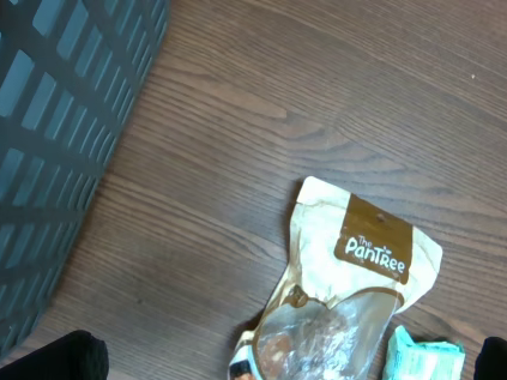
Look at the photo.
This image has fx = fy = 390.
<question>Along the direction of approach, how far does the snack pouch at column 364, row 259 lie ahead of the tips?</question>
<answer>0.211 m.</answer>
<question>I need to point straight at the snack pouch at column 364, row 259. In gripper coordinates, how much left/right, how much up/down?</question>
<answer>Right by 0.066 m; down by 0.106 m.</answer>
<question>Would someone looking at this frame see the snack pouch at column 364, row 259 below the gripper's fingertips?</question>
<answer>No.</answer>
